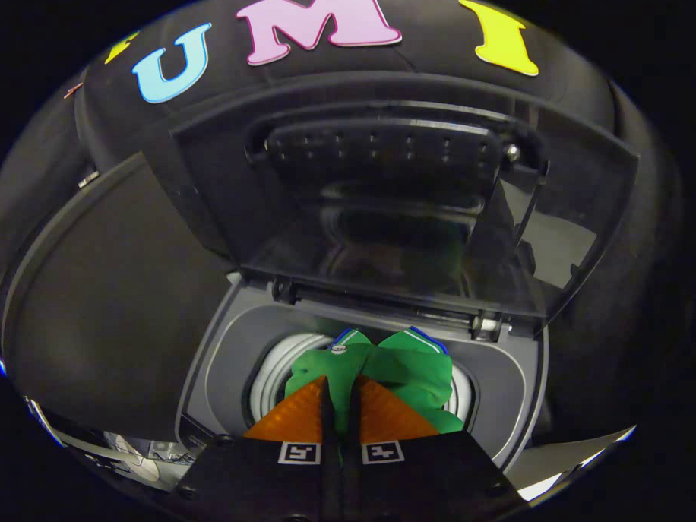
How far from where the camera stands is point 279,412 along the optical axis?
0.090 metres

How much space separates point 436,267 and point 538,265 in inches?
3.31

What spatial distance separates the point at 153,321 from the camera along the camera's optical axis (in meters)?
0.223

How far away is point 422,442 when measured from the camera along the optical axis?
0.197 feet

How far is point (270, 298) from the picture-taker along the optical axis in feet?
0.876

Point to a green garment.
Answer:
[414,371]

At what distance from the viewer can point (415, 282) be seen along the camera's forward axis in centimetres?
20.4

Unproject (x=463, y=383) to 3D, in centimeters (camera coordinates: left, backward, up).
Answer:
(-13.4, -23.1, -15.9)

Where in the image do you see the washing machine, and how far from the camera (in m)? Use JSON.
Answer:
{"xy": [520, 386], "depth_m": 0.164}

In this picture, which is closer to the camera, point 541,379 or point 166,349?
point 541,379

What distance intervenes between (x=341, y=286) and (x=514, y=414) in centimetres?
23.1

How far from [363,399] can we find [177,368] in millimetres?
301

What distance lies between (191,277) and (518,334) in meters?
0.398

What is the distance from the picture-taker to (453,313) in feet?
0.710

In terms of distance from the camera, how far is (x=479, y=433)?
0.173 metres

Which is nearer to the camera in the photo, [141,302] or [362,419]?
[362,419]

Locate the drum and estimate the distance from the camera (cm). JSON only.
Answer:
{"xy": [277, 363], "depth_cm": 27.4}

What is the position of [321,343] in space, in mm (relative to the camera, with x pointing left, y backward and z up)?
(32, -276, -110)

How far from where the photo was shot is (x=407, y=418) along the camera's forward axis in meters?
0.084

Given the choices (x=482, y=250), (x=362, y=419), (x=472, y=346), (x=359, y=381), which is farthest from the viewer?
(x=472, y=346)
